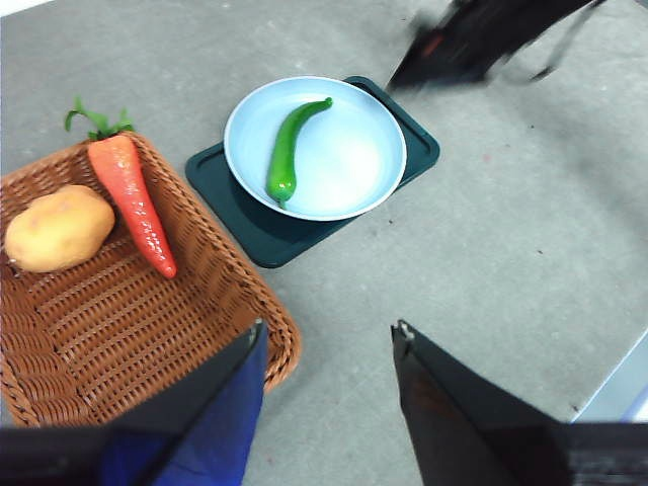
which one closer to camera, the glossy dark-green pepper or the potato?
the potato
Tell me how wide the potato is.
roughly 6.3 cm
How far is the carrot from where the picture was taken?
roughly 41.9 cm
depth of the woven wicker basket
roughly 40.6 cm
